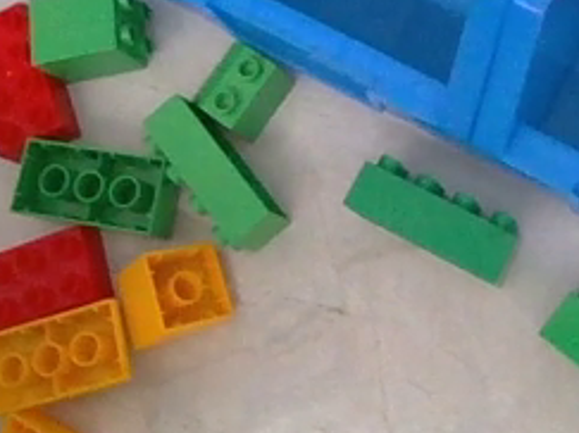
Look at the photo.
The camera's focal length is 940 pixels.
Query: To place the green brick located at x=413, y=208 at the horizontal centre of the image, should we move it left or right?
[A] right
[B] left
Result: B
Query: With fingers that open to 1 cm, is the green brick located at x=413, y=208 too wide for the gripper to close around it?
[A] Yes
[B] No
Result: A
